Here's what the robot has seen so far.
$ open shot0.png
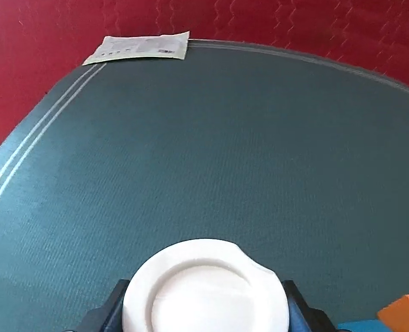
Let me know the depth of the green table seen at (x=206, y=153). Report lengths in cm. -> approx. 19.6 cm
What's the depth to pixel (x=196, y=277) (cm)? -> approx. 10.1 cm
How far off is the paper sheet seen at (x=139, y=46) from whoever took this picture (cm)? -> approx. 36.3 cm
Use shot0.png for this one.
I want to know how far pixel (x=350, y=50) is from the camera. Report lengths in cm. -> approx. 39.8 cm
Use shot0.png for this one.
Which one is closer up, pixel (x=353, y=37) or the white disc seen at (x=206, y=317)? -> the white disc seen at (x=206, y=317)
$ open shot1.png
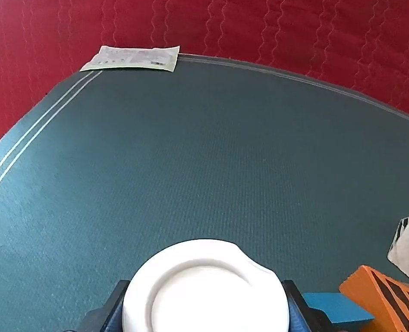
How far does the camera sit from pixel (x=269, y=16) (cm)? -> approx. 41.1 cm
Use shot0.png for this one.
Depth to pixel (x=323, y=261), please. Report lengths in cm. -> approx. 13.3 cm
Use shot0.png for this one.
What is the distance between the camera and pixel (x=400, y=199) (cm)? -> approx. 17.1 cm
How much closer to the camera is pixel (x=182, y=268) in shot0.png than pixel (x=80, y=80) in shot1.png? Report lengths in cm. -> 22.6 cm
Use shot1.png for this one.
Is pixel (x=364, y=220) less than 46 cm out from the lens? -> yes
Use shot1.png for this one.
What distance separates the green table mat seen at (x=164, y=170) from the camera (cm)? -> approx. 19.9 cm
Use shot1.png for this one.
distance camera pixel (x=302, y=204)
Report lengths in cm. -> approx. 18.9 cm
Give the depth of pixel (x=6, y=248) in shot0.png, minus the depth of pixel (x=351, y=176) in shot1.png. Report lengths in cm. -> -9.7 cm
